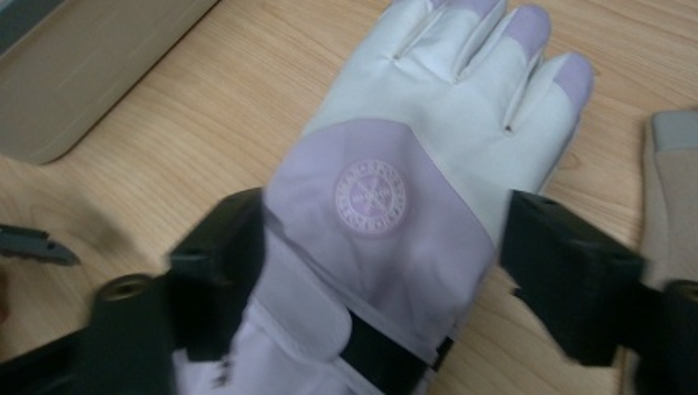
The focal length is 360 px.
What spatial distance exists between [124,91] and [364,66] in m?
0.202

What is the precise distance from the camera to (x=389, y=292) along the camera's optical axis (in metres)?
0.129

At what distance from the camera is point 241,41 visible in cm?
27.2

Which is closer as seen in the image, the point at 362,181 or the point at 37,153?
the point at 362,181

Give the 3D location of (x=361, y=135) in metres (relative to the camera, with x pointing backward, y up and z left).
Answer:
(-0.143, 0.024, -0.005)

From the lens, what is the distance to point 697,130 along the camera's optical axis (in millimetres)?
181

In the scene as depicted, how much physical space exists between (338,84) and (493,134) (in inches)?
2.86

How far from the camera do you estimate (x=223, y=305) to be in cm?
7.0

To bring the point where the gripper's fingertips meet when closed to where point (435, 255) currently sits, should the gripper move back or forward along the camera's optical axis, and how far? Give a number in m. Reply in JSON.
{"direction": "forward", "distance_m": 0.021}

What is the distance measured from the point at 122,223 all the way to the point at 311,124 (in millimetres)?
155

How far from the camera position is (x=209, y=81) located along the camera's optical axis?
26.2 cm

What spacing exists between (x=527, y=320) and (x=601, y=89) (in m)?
0.147

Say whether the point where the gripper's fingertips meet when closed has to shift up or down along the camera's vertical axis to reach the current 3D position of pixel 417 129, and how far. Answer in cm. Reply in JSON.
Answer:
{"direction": "up", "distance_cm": 3.4}

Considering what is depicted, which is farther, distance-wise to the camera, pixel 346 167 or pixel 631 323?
pixel 346 167

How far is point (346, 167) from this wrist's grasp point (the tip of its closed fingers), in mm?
33

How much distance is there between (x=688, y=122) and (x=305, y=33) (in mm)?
238

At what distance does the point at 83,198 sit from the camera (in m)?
0.242

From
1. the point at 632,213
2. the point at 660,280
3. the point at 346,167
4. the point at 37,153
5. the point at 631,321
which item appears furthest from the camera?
the point at 37,153

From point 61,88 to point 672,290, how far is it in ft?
1.001

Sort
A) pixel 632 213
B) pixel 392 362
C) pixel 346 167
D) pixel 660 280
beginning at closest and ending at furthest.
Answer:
pixel 392 362, pixel 346 167, pixel 660 280, pixel 632 213

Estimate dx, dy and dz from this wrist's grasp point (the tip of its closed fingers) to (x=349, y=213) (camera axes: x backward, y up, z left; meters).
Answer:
(-0.020, 0.001, 0.008)

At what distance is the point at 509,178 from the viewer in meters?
0.138

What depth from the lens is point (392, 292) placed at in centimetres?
13.0

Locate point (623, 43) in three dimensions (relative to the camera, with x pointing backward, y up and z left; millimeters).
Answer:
(-224, 97, -173)

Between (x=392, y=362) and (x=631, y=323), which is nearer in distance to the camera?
(x=631, y=323)

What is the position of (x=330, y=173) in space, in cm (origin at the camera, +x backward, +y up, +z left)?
(-14.1, 0.9, 0.7)

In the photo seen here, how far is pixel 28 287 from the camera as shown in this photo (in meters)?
0.224
